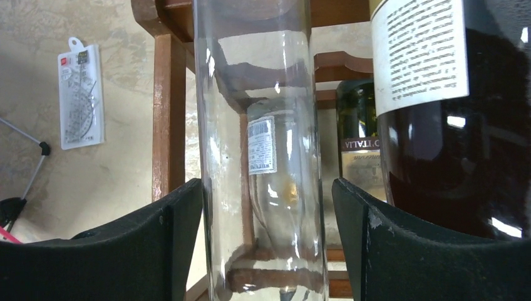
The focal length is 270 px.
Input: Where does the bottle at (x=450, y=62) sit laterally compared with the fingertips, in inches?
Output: It comes to 2.5 in to the right.
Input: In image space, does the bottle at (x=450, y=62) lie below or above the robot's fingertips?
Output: In the photo, the bottle at (x=450, y=62) is above the robot's fingertips.
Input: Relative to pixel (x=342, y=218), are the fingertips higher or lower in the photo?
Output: In the photo, the fingertips appear higher than pixel (x=342, y=218).
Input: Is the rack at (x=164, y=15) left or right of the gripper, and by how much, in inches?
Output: Close to 2.4 in to the left.
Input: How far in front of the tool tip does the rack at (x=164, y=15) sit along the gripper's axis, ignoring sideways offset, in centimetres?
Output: 8.3 cm forward.
